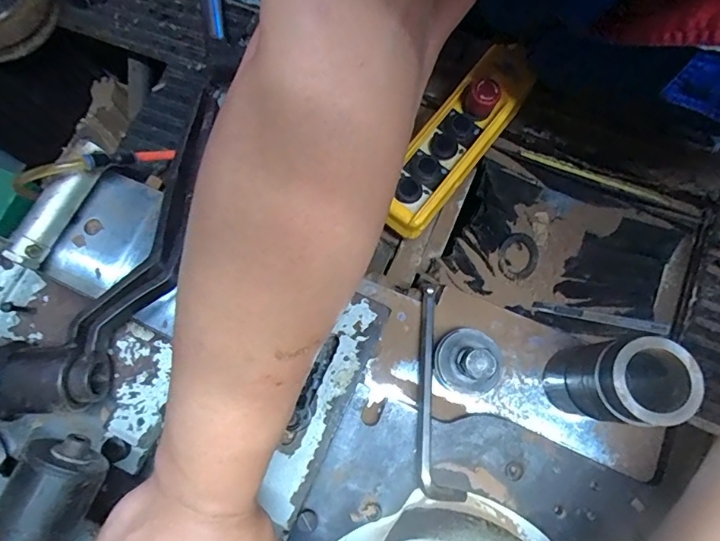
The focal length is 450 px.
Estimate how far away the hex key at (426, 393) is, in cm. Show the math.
Edges: (422, 290), (454, 501)
Physical size ~ 18.0 cm
Apparent size = sqrt((454 - 422)**2 + (501 - 290)**2) = 213 px
Depth = focal length * physical size / apparent size = 450 * 18.0 / 213 = 38.0 cm
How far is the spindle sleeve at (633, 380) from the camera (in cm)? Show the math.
Edges: (542, 382), (704, 382)
Physical size ~ 12.2 cm
Apparent size = 704 - 542 = 162 px
Depth = focal length * physical size / apparent size = 450 * 12.2 / 162 = 33.9 cm
